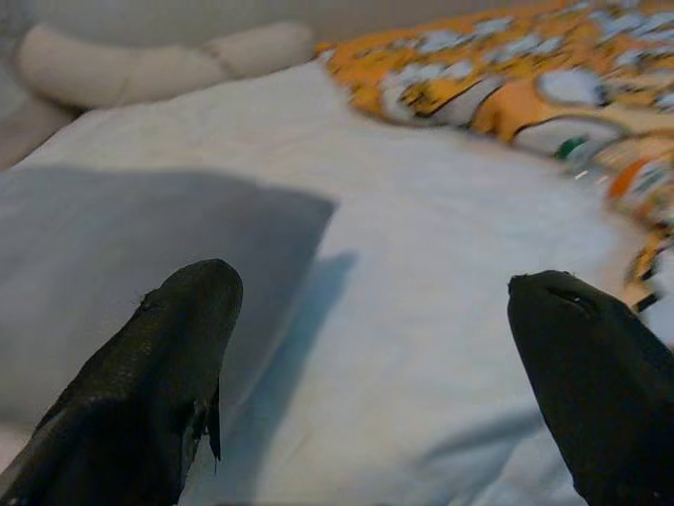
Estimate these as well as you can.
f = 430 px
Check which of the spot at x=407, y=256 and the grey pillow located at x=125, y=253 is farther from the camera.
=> the spot at x=407, y=256
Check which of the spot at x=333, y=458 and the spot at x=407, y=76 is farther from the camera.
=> the spot at x=407, y=76
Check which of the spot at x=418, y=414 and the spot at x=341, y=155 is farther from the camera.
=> the spot at x=341, y=155
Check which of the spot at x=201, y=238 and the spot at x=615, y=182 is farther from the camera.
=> the spot at x=615, y=182
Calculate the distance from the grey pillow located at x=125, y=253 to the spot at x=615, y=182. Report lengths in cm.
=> 48.1 cm
